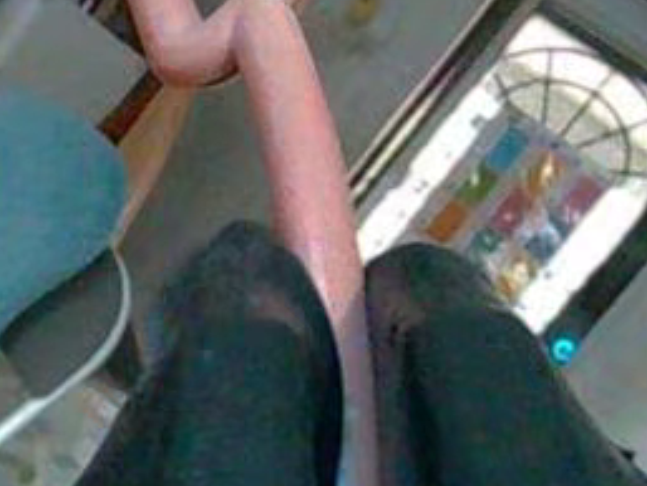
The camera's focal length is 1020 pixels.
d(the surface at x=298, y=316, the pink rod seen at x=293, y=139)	2.6 cm
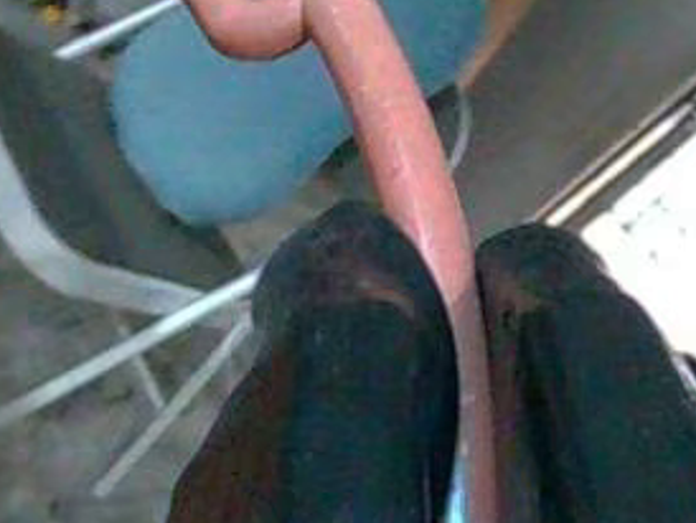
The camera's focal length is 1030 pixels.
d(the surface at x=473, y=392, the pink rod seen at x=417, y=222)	1.8 cm
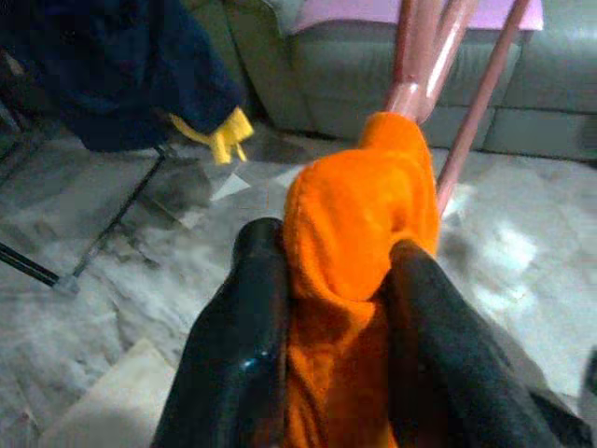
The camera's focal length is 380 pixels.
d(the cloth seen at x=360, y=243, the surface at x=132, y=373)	101.3 cm
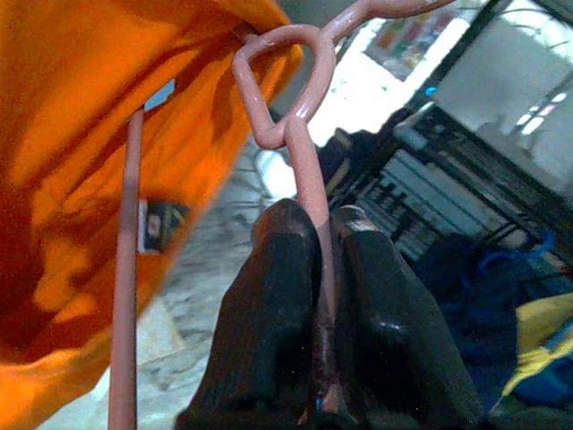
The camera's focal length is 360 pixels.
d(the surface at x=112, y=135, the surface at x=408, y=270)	16.3 cm
